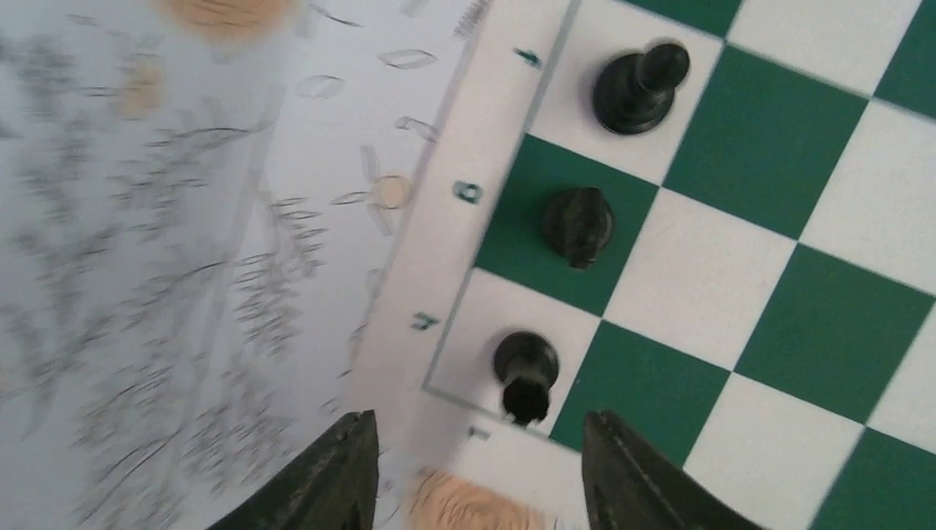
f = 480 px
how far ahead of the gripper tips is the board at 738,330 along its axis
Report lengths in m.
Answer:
0.034
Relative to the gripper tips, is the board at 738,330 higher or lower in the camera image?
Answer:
higher
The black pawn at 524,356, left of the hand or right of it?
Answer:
right
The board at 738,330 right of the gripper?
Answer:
yep
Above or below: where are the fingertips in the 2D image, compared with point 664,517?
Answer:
above
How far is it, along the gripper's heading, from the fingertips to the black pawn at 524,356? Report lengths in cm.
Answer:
3.0
